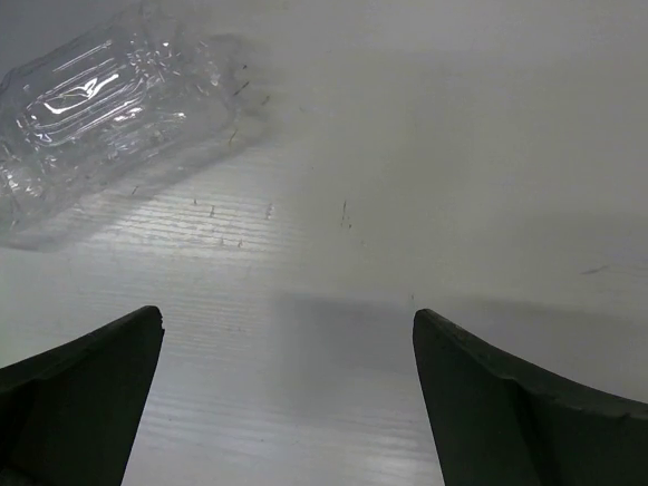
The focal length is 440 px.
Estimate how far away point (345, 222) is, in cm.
22.3
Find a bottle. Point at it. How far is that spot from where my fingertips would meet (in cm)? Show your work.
Where the fingertips would meet: pixel (284, 318), depth ≈ 14.9 cm
Bottle: pixel (137, 89), depth ≈ 23.7 cm
Ahead = object depth - fingertip depth = 23.7 - 14.9 = 8.8 cm
Right of the fingertips ≈ -8.4 cm
Down from the fingertips ≈ -11.3 cm
Total distance = √(ahead² + right² + down²) = √(8.8² + (-8.4)² + (-11.3)²) = 16.6 cm
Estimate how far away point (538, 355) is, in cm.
21.2
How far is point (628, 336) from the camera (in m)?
0.205
